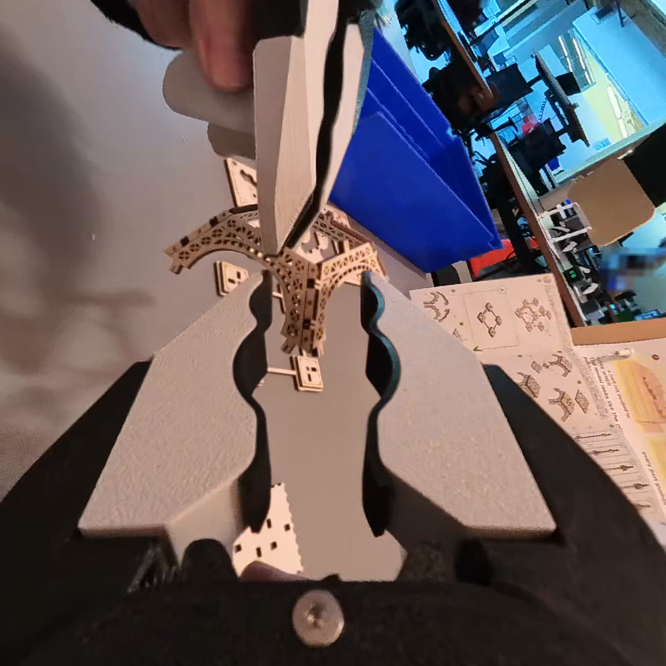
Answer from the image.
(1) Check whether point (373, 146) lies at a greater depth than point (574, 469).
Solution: yep
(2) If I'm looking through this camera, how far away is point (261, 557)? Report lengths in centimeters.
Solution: 22.7 centimetres
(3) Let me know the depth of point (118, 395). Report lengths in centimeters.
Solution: 8.4 centimetres
